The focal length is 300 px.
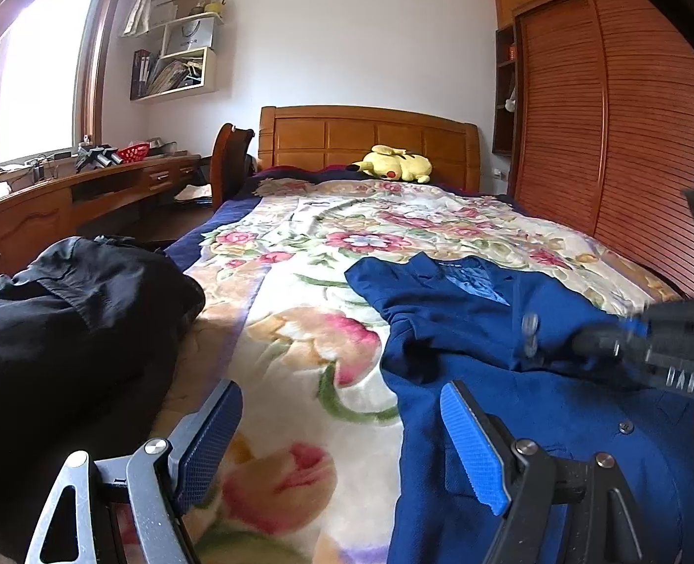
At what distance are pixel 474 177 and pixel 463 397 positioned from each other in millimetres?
2103

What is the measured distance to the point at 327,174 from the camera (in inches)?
62.26

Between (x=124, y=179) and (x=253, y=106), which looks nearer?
(x=124, y=179)

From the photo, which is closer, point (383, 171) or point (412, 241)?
point (412, 241)

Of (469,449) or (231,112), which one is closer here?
(469,449)

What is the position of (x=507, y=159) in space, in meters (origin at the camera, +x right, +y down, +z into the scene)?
(1.201, -0.943, 1.935)

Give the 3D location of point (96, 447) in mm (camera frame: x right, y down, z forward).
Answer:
(-161, 102, 123)

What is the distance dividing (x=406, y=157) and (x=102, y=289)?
1.728m

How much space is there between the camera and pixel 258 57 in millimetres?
1541

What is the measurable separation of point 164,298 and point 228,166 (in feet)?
3.686

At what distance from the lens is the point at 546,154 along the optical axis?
1.290 m

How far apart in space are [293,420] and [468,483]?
0.151 m

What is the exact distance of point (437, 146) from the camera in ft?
5.904

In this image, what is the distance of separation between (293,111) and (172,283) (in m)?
1.799

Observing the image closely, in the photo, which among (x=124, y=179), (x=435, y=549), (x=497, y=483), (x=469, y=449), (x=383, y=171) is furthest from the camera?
(x=383, y=171)

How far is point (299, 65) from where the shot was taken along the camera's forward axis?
159.7 cm

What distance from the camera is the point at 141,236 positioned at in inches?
40.69

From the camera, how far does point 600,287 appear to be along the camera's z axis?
1.879 feet

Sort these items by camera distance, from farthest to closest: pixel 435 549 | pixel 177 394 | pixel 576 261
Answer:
pixel 576 261 > pixel 177 394 > pixel 435 549

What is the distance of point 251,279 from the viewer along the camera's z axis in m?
0.496

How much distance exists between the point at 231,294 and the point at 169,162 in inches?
54.77

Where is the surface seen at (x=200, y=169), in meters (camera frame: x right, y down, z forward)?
(-0.913, -0.723, 1.677)

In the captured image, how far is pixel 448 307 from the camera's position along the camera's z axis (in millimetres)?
388
